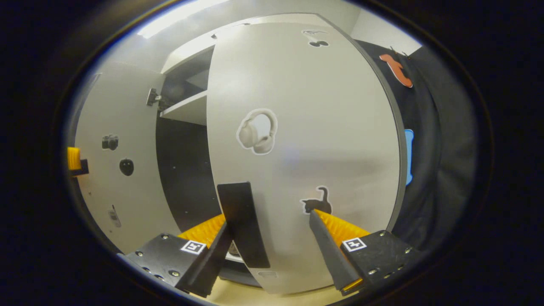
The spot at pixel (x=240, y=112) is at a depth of 0.16m.
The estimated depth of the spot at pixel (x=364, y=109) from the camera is 0.14m.
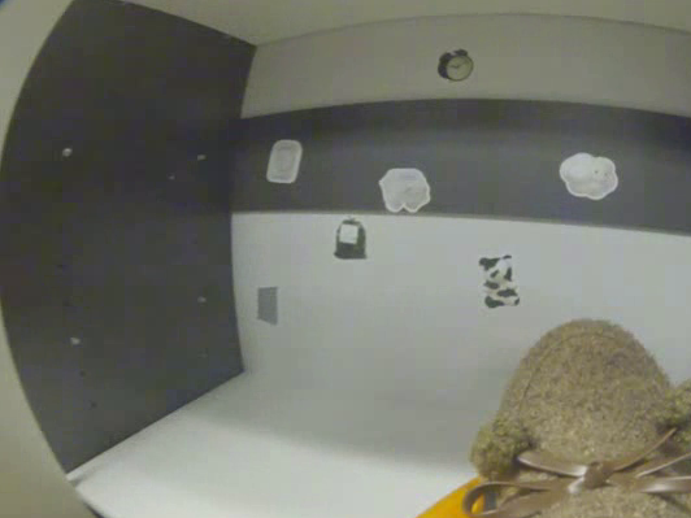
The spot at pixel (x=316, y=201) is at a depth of 0.41m.
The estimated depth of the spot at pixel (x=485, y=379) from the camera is 0.35m.
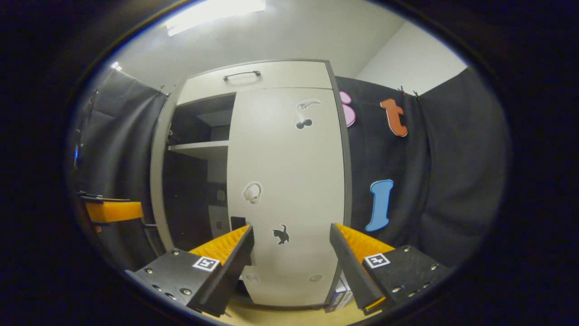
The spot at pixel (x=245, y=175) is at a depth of 0.29m.
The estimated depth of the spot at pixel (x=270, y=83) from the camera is 0.34m.
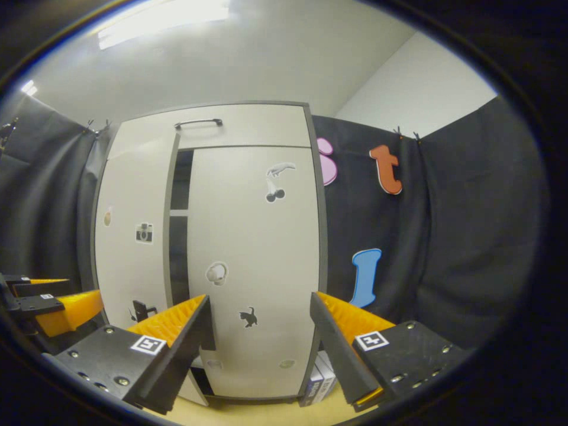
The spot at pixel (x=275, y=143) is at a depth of 0.40m.
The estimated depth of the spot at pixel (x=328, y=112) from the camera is 2.10m.
